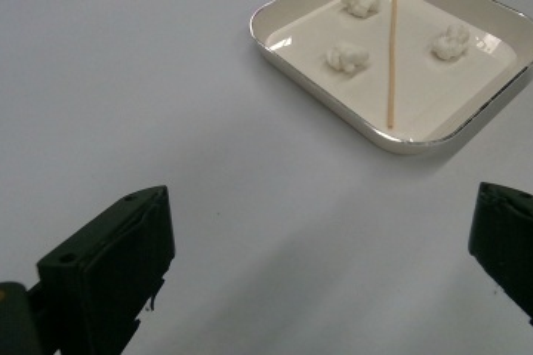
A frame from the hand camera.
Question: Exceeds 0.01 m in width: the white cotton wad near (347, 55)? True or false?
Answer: true

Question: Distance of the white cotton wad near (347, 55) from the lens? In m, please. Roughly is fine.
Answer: around 0.20 m

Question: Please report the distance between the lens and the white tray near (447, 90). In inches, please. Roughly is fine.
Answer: around 8 in

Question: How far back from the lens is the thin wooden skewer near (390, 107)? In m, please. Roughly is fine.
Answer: around 0.19 m

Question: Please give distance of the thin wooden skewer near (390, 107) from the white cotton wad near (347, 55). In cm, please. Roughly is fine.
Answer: around 4 cm

